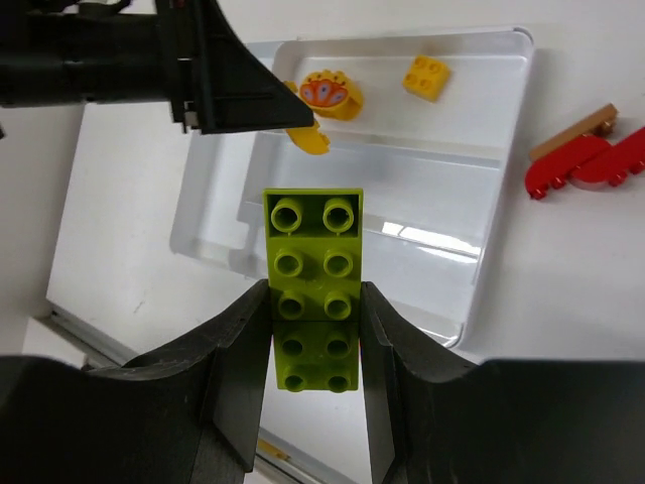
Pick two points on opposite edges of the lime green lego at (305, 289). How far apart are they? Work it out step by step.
Physical size: about 3.0 cm
Opposite edges: (270, 289), (359, 291)
Size in the image = sqrt((359 - 270)^2 + (291 - 289)^2) = 89 px
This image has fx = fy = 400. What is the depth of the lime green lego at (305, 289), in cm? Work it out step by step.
Distance from the camera = focal length * physical size / size in the image = 400 * 3.0 / 89 = 13.5 cm
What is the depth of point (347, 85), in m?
0.39
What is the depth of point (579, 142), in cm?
29.0
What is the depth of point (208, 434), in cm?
7.2
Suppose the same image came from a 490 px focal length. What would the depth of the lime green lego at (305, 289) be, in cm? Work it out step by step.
Distance from the camera = focal length * physical size / size in the image = 490 * 3.0 / 89 = 16.5 cm
